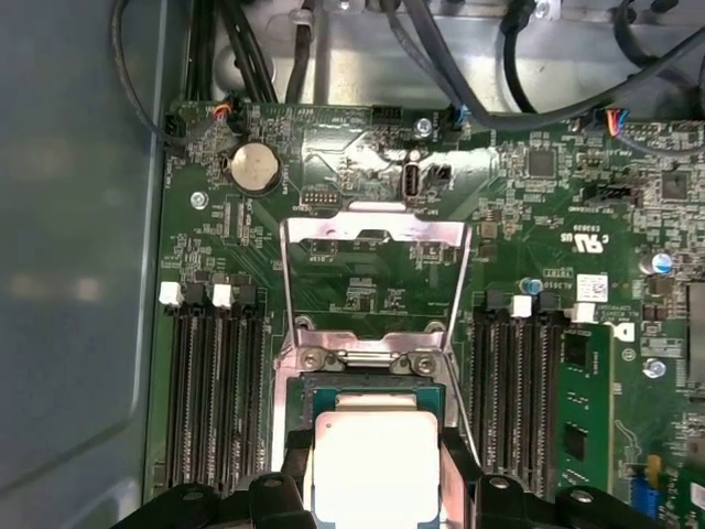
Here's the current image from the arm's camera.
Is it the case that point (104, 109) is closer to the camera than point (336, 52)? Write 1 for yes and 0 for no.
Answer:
1
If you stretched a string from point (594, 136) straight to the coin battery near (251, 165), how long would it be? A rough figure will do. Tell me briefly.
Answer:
roughly 0.15 m
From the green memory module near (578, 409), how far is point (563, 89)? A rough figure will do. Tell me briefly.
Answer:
approx 0.14 m
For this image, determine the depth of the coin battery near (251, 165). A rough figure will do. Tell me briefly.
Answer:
Roughly 0.18 m.
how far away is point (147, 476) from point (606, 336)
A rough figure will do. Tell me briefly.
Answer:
roughly 0.19 m
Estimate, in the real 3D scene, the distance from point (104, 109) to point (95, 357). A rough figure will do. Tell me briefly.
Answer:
About 0.08 m apart.
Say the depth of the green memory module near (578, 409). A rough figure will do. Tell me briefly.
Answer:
Close to 0.16 m.
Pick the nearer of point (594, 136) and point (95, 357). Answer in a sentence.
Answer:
I'd say point (95, 357).
